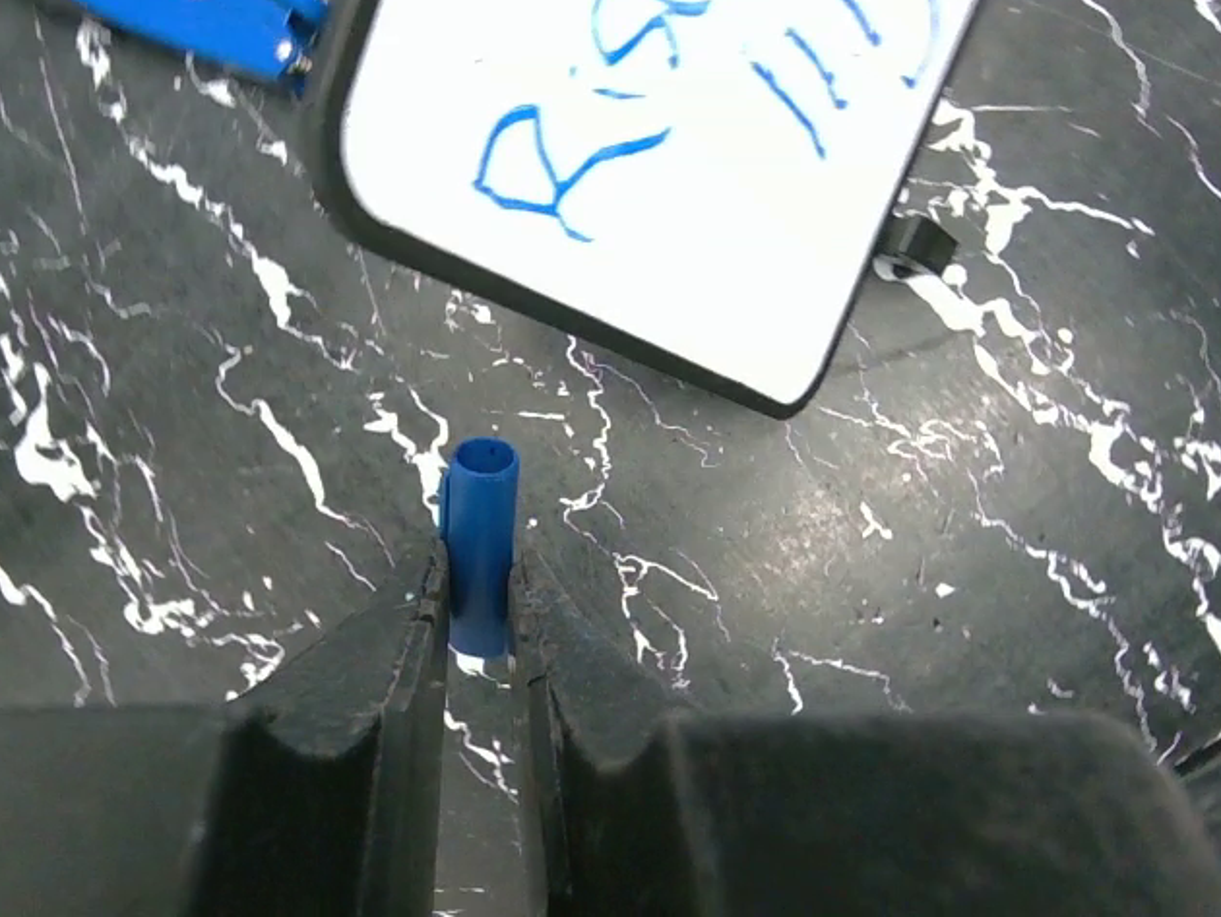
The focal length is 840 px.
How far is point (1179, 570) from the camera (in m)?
0.29
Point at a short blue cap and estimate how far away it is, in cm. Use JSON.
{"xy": [479, 539], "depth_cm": 13.3}
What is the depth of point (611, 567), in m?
0.32
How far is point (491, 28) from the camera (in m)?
0.14
